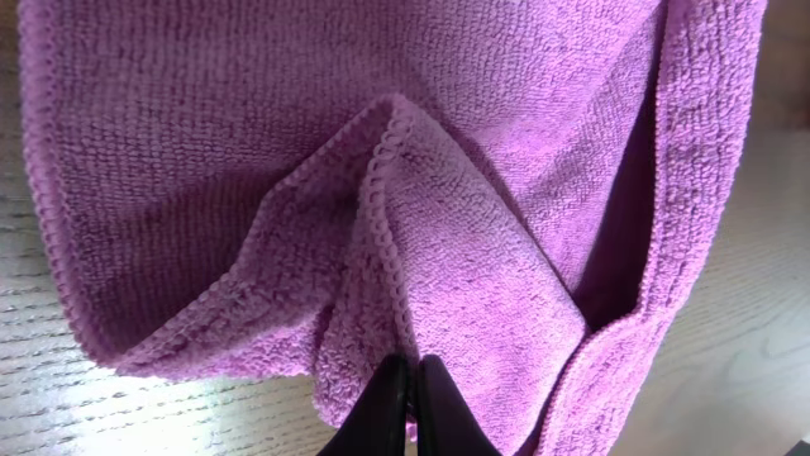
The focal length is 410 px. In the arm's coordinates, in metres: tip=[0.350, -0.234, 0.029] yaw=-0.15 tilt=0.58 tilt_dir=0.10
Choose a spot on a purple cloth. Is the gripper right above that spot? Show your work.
Purple cloth: pixel (352, 181)
Going straight down, the gripper lands at: (372, 342)
Error right in the picture ≈ 0.003 m
Error up in the picture ≈ 0.040 m
Picture right, in the arm's axes = (cos(yaw), sin(yaw)) = (cos(-0.15), sin(-0.15)) = (0.989, -0.149)
Picture up, in the arm's axes = (-sin(yaw), cos(yaw)) = (0.149, 0.989)
Move = error right × picture right + error up × picture up = 0.003 × (0.989, -0.149) + 0.040 × (0.149, 0.989) = (0.009, 0.039) m
Goal = tip + move = (0.350, -0.234) + (0.009, 0.039) = (0.359, -0.195) m
Length of the move = √(0.009² + 0.039²) = 0.040 m
Lined up (within 0.02 m)? 0.040 ≥ 0.02, so no
